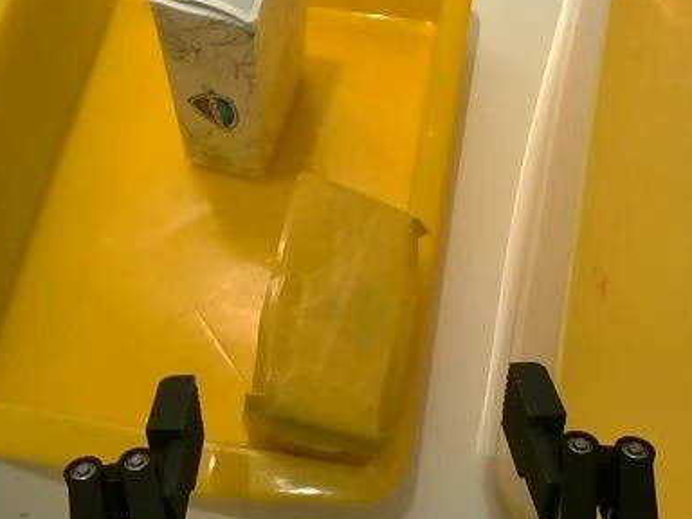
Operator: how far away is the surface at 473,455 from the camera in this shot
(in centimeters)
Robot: 27.7 cm.
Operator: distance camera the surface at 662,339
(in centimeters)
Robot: 29.3 cm.
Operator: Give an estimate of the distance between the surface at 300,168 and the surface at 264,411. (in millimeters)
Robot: 168 mm.
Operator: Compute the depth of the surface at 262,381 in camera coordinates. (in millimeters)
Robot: 173 mm.
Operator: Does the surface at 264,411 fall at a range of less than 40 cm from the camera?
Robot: Yep.
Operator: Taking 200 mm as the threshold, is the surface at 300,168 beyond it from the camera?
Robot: Yep.
